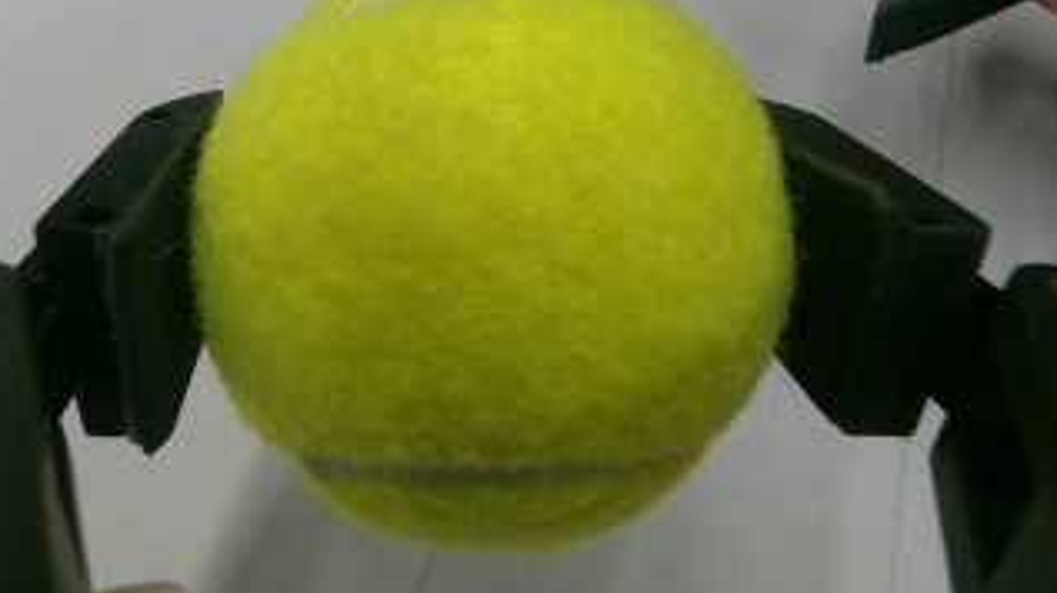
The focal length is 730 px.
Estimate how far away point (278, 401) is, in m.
0.077
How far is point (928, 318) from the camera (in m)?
0.078
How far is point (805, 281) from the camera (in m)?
0.091
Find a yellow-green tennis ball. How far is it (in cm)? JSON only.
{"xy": [495, 214], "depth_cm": 6.8}
